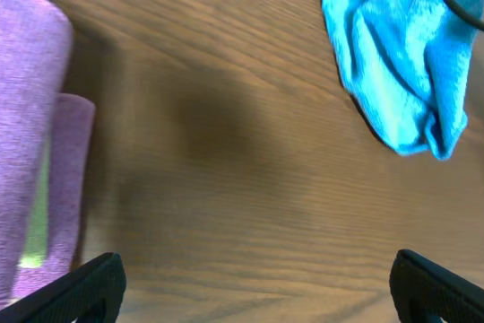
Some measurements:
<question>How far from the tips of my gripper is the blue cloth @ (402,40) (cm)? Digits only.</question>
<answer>32.3</answer>
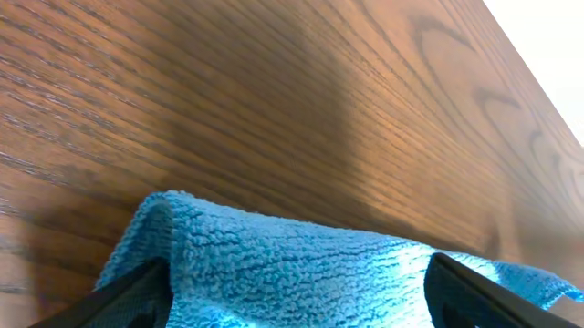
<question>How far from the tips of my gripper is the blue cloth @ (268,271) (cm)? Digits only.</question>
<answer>1.0</answer>
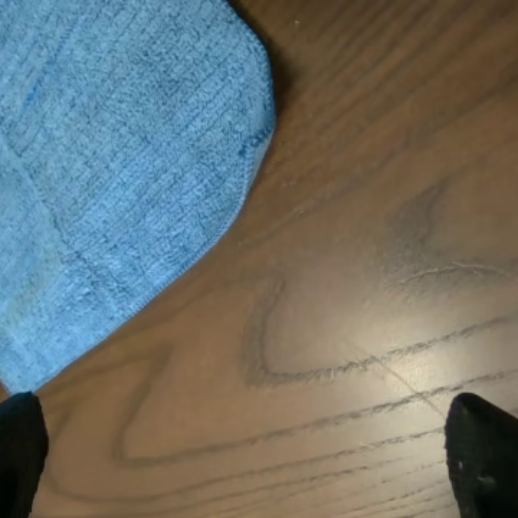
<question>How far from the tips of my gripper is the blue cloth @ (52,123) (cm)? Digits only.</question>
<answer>19.5</answer>
